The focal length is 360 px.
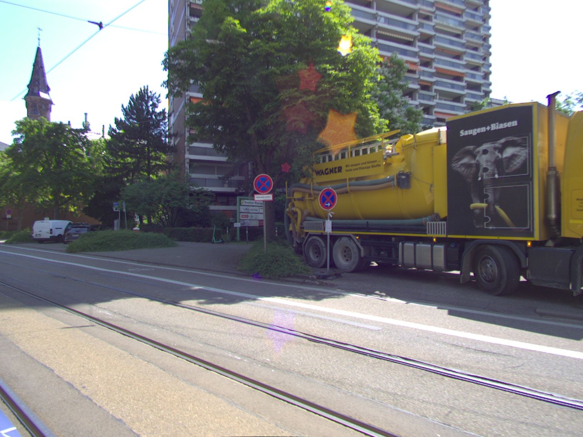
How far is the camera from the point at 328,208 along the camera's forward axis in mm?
10038

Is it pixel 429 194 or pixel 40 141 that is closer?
pixel 429 194

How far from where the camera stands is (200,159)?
32.3 m

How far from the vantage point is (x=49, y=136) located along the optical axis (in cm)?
2944

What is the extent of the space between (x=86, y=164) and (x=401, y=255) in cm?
3214

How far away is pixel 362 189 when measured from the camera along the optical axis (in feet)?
34.5

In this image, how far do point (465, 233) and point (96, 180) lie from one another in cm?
3327

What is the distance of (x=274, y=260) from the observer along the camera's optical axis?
35.2ft

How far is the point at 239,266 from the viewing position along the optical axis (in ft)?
40.3

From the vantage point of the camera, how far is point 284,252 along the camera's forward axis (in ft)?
36.1

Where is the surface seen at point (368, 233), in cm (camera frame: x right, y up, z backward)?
(215, -42, -1038)

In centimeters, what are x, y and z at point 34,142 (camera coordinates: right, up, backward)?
(-2091, 605, -2827)

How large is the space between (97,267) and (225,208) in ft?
68.5

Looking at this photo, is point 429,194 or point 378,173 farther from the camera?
point 378,173

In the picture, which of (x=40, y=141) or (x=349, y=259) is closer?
(x=349, y=259)

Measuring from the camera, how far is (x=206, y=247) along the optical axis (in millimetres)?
19891

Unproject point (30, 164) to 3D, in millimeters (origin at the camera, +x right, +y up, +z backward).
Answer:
(-21386, 4337, -28406)

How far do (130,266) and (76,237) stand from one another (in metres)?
12.3

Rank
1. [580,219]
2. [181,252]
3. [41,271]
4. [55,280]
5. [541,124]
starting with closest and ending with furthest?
[580,219] → [541,124] → [55,280] → [41,271] → [181,252]

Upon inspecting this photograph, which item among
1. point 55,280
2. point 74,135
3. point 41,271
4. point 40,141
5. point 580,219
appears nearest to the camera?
point 580,219

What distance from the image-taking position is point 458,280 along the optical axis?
874cm

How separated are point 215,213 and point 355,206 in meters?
21.8

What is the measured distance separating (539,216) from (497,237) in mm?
857
